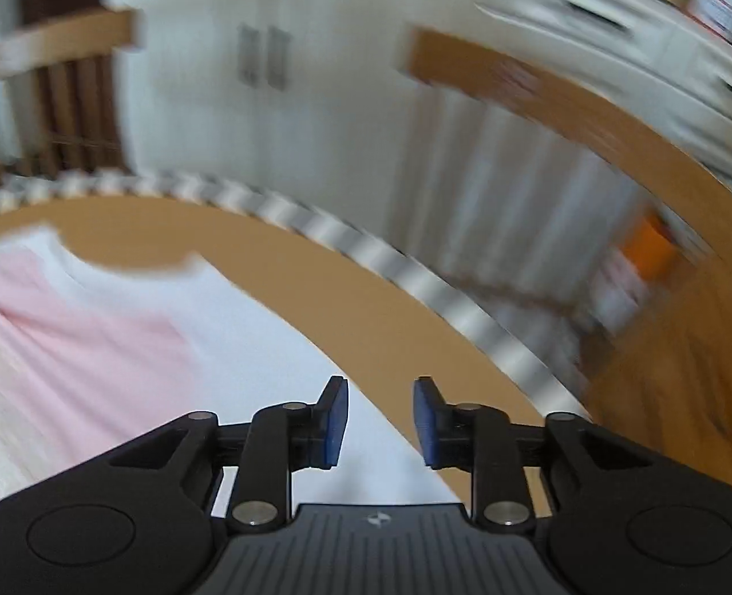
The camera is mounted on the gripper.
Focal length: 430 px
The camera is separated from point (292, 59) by 0.817 m.
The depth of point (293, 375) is 0.230 m.
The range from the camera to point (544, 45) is 0.737 m.
